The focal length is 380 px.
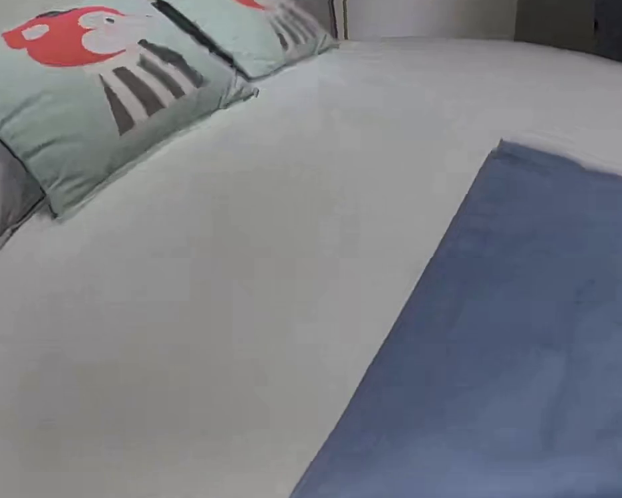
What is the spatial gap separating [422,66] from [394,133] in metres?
0.408

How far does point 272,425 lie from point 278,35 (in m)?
0.937

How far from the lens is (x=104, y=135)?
457 mm

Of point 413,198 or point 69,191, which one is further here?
point 69,191

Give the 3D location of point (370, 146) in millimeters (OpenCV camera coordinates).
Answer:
(58, -107, 383)

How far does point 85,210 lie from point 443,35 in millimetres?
2630

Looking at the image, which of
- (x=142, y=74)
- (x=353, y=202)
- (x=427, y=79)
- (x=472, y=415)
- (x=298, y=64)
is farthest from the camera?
(x=298, y=64)

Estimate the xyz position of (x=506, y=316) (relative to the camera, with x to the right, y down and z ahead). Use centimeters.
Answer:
(11.3, 3.5, 19.7)

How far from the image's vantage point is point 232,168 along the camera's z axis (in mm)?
400

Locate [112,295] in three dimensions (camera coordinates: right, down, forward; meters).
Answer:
(-0.151, 0.028, 0.265)

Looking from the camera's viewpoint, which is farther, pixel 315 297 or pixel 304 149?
pixel 304 149

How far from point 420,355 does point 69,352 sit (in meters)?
0.230

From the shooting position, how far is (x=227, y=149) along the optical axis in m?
0.456

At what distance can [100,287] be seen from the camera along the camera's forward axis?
0.279 m

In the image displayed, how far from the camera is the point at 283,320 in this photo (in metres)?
0.212

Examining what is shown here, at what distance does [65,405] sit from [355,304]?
0.615 feet

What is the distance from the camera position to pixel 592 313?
0.184m

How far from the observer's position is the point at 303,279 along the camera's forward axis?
0.774 ft

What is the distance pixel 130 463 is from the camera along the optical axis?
0.152m

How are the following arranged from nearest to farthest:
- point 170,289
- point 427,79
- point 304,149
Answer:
1. point 170,289
2. point 304,149
3. point 427,79

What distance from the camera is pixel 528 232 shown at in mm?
255

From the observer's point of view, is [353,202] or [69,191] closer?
[353,202]

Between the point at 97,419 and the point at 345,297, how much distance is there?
15.9cm
